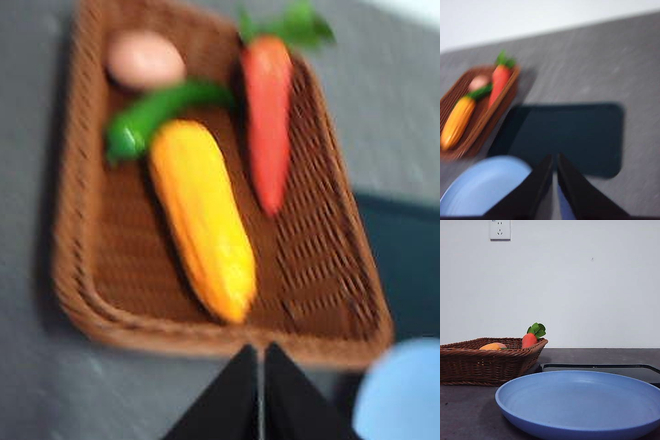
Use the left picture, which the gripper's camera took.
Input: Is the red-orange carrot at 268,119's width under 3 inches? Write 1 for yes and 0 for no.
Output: 1
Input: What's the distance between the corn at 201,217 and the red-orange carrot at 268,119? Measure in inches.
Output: 5.1 inches
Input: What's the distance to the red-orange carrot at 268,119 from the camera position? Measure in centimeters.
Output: 45.3 centimeters
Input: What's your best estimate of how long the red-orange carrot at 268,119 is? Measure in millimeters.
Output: 138 millimeters
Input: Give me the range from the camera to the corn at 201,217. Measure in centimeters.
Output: 35.2 centimeters
